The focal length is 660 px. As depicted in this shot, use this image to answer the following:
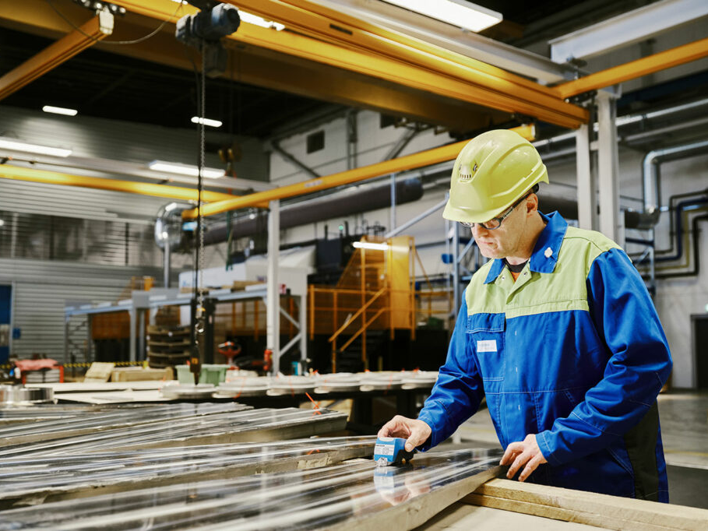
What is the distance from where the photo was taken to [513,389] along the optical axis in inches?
74.2

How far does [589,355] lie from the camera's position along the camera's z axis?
1781 millimetres

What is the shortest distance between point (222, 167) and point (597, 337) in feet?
78.7

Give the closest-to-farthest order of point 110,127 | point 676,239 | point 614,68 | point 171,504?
point 171,504, point 614,68, point 676,239, point 110,127

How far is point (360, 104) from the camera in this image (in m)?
9.33

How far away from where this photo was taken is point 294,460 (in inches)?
70.3

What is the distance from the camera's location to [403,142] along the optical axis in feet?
65.9

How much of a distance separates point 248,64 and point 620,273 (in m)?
7.52

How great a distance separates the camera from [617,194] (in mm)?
7432

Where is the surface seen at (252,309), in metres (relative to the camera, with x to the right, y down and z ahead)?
(-2.55, 1.11, 16.60)

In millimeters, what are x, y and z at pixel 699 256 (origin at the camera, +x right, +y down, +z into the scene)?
(9010, -234, 17516)

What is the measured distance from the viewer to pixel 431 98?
910 cm

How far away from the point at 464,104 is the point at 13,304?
17015 millimetres

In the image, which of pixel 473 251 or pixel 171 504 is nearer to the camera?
pixel 171 504

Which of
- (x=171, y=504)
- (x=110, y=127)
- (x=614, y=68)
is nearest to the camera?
(x=171, y=504)

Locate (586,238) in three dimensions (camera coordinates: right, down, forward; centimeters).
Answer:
(64, -7, 184)

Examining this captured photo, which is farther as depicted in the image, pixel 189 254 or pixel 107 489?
pixel 189 254

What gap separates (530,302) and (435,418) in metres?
0.46

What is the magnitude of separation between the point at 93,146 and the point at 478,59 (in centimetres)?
1813

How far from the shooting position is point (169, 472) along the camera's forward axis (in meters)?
1.54

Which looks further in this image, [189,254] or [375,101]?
[189,254]

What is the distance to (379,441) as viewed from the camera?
1.81m

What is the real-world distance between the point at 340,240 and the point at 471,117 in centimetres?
723
